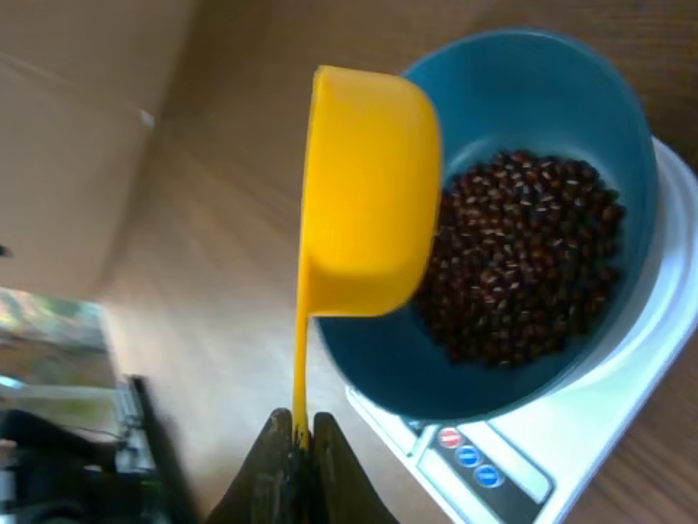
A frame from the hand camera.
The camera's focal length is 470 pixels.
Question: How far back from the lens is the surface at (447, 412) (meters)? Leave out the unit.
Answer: 0.196

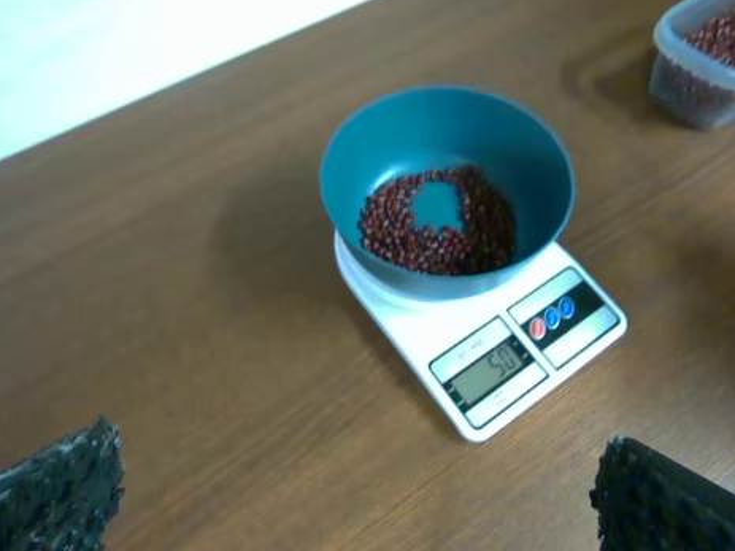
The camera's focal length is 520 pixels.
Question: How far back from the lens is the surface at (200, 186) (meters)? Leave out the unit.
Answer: 0.487

